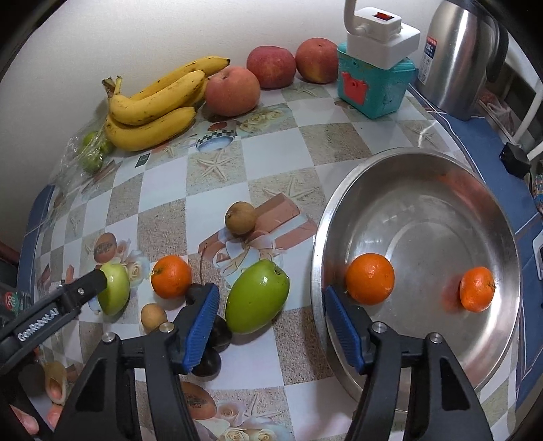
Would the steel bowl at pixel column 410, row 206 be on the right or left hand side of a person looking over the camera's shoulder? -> right
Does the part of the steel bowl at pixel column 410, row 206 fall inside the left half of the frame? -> no
